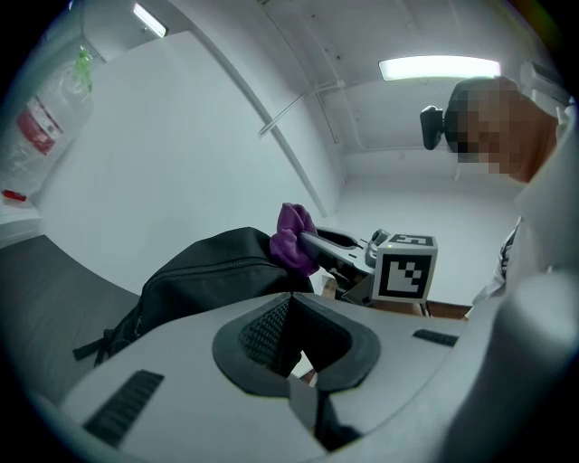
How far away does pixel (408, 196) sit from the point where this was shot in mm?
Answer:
1422
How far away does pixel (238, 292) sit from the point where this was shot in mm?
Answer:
135
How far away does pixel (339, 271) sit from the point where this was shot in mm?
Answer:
178
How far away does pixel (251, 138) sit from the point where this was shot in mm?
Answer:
844
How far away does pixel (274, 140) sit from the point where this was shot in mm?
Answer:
1003
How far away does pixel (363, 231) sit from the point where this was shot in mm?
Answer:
1546
